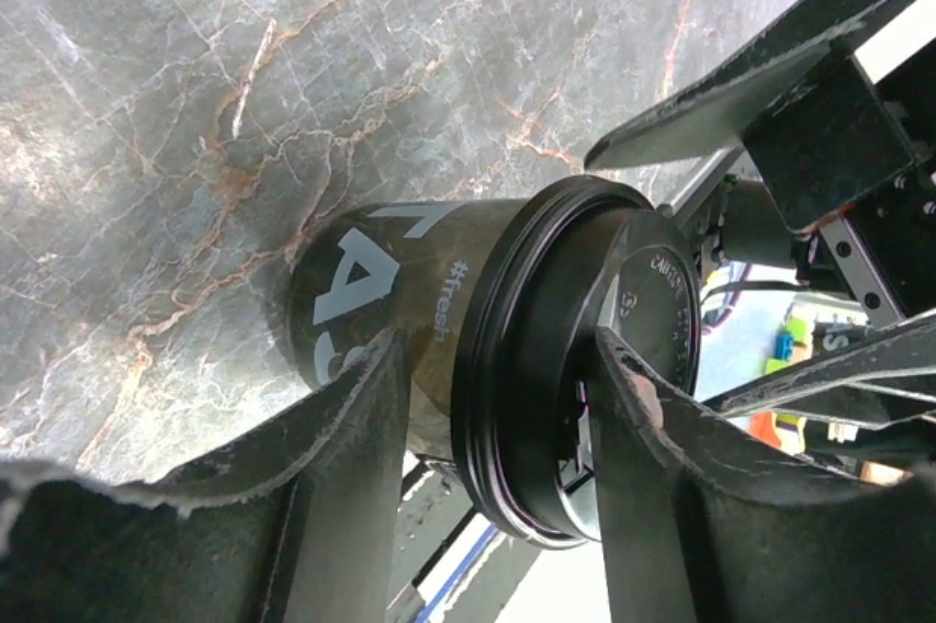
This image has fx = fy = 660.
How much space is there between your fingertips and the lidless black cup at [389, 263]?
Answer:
1.5 inches
